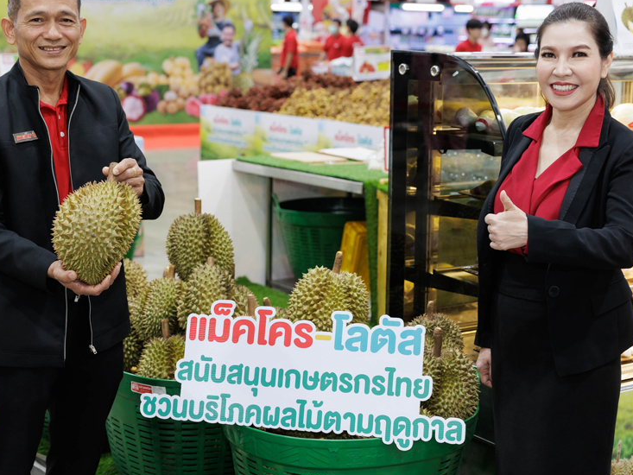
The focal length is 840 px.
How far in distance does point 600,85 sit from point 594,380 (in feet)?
2.30

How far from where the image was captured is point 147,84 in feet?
45.8

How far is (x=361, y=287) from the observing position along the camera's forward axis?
7.45 feet

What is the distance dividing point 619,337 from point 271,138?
17.1 ft

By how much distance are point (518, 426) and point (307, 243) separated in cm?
302

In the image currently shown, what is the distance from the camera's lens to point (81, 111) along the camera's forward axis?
2.11 m

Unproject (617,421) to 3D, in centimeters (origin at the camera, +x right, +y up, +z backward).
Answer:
(90, -55, -251)

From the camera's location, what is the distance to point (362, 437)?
2.09 meters

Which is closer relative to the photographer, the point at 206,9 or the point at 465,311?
the point at 465,311

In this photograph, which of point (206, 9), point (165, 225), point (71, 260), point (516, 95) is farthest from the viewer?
point (206, 9)

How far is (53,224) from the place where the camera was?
2.08 meters

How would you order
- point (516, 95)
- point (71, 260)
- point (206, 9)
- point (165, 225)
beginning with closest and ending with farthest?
1. point (71, 260)
2. point (516, 95)
3. point (165, 225)
4. point (206, 9)

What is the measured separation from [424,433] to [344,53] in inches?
431

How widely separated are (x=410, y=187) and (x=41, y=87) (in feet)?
4.59

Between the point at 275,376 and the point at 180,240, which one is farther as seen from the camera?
the point at 180,240

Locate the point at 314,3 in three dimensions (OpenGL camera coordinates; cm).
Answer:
(-4, 484, -1724)

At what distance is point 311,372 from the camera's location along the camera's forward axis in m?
2.11

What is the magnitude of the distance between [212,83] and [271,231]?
974cm

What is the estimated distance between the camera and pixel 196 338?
7.23 ft

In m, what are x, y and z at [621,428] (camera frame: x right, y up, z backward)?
(0.91, -0.57, -2.51)

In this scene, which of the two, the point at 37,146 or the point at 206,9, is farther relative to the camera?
the point at 206,9

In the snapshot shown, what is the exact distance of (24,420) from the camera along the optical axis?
6.81ft

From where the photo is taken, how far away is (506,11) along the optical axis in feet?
45.0
